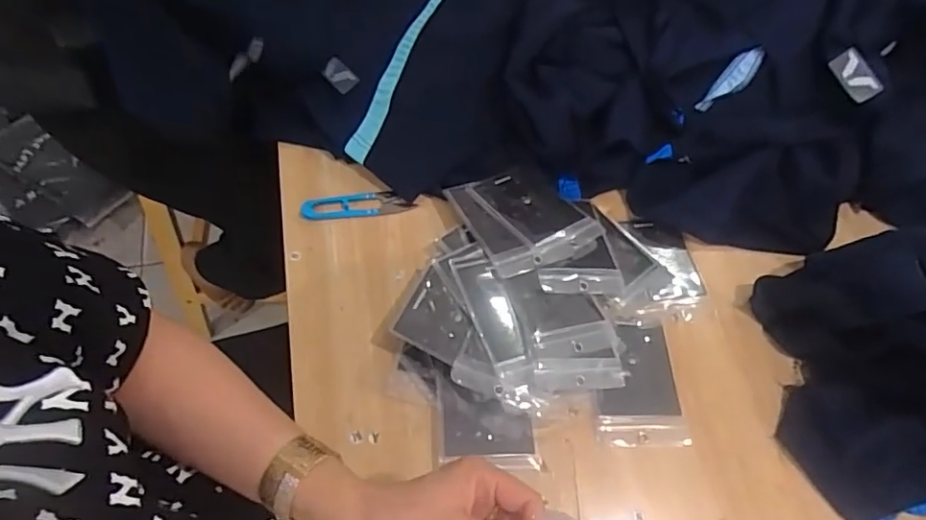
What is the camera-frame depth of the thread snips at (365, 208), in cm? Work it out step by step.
Edge pixels: (299, 213), (416, 204)
True size parallel to the image plane: about 12.7 cm
Size in the image = sqrt((416 - 299)^2 + (213 - 204)^2) = 117 px
Focal length: about 560 px
Distance from the camera = focal length * true size / size in the image = 560 * 12.7 / 117 = 60.8 cm
